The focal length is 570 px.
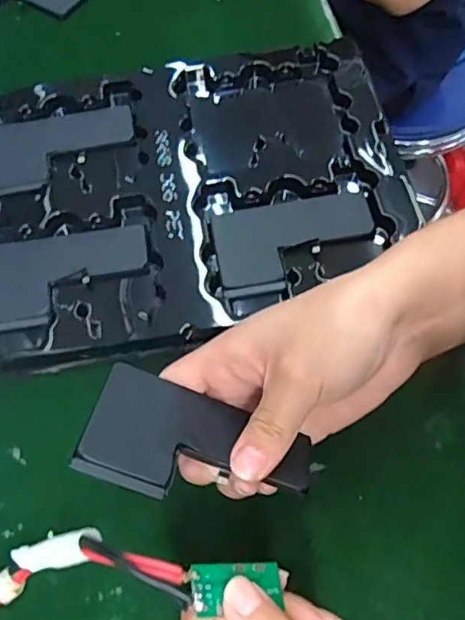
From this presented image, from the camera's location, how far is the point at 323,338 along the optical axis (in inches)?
8.99

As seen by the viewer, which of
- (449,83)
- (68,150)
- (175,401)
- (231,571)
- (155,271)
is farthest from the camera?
(449,83)

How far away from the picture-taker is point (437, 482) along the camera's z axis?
0.29 meters

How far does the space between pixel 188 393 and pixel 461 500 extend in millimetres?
144

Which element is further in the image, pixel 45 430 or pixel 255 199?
pixel 255 199

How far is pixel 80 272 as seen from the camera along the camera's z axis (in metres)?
0.34

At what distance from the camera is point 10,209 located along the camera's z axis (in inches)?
14.18

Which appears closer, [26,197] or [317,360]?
[317,360]

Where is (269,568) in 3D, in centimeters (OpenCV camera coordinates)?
(1.4, 10.1, 22.4)

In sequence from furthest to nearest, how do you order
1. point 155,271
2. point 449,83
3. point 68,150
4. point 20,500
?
point 449,83
point 68,150
point 155,271
point 20,500

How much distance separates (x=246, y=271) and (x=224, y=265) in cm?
1.4

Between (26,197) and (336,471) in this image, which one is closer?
(336,471)

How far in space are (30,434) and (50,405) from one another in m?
0.02

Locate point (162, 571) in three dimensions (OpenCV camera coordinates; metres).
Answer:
(-0.025, 0.095, 0.209)

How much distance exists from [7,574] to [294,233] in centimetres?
23.6

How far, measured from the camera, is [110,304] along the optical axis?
0.33m

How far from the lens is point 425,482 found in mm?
287

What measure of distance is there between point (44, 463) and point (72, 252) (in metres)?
0.12

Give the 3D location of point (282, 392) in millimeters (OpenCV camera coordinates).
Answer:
(20, 33, 231)

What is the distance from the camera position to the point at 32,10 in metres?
0.45

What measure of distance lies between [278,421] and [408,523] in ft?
0.33

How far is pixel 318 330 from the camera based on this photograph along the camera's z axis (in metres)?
0.23

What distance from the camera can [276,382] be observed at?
0.763ft
